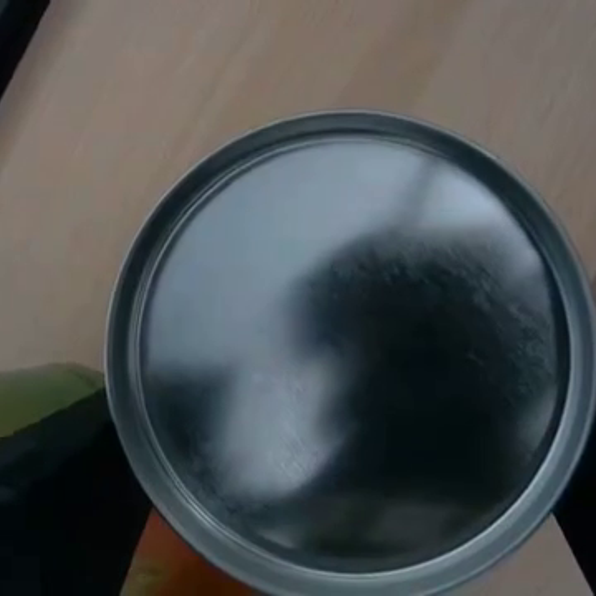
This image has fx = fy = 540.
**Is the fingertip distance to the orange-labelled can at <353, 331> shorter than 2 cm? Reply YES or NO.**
NO

